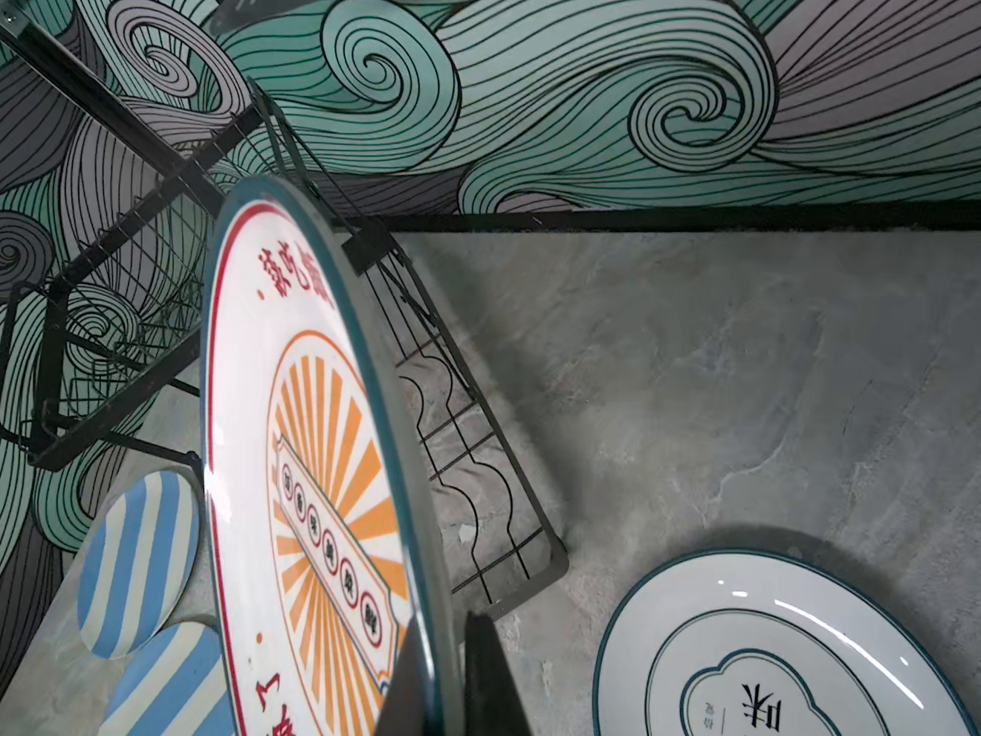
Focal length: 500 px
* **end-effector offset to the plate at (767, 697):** Right by 210 millimeters, down by 242 millimeters and forward by 138 millimeters
